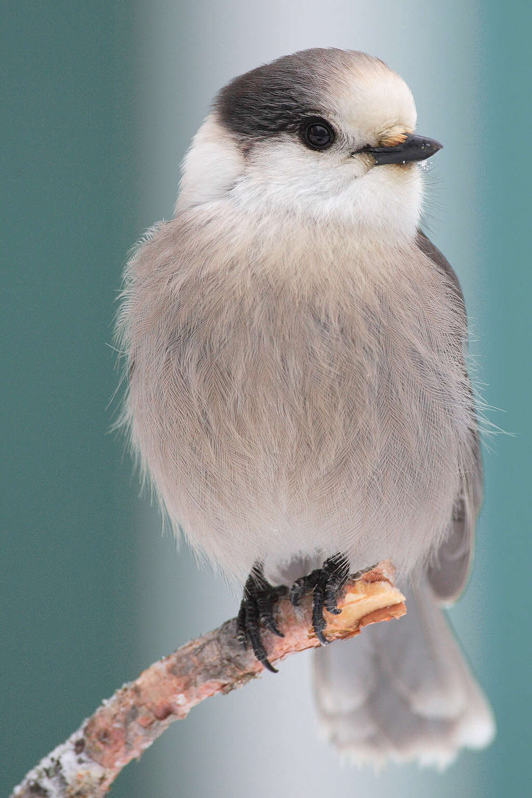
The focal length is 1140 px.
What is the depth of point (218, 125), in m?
0.407
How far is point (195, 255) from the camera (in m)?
0.390
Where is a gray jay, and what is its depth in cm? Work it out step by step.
Location: (318, 384)
Edges: (261, 68), (381, 757)
Span in pixels = sqrt((381 - 261)**2 + (757 - 68)**2) = 699 px
Real span ~ 24.0 cm
Depth = focal length * real span / span in pixels = 1140 * 24.0 / 699 = 39.1 cm
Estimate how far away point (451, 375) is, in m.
0.398
